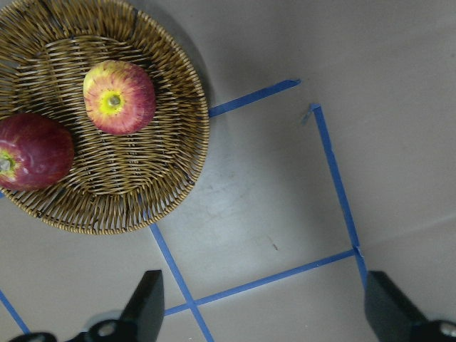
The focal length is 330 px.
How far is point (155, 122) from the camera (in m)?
0.381
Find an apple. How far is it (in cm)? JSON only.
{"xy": [117, 89], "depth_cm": 31.1}
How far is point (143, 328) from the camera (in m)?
0.109
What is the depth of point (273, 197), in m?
0.424
